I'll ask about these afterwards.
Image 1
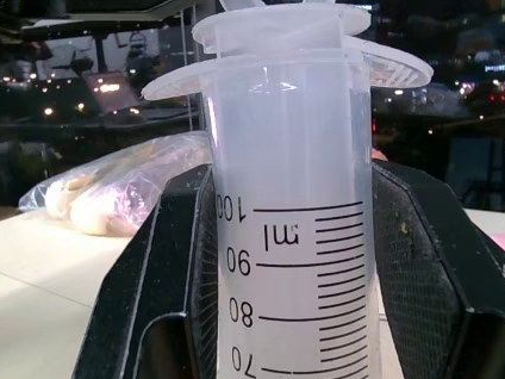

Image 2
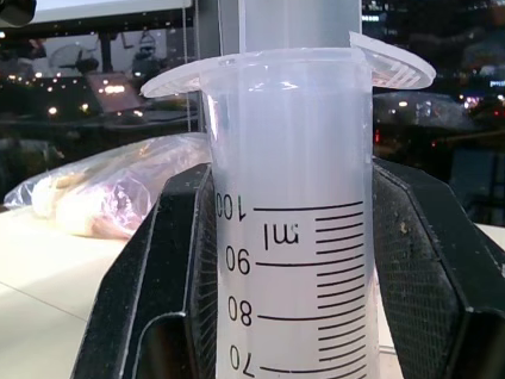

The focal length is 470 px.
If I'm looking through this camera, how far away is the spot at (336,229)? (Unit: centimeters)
8.7 cm.

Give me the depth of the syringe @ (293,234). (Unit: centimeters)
8.7 cm.

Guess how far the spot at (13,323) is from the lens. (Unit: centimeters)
39.0 cm.

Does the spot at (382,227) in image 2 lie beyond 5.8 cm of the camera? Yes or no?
Yes.

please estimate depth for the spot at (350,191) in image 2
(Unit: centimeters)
8.8 cm.

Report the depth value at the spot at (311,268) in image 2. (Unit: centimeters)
8.7 cm.

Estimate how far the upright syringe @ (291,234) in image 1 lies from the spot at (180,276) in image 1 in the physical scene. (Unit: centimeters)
2.7 cm.

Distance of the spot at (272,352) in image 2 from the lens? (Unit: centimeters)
9.2 cm.

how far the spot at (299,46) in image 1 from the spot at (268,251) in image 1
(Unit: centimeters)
3.9 cm.

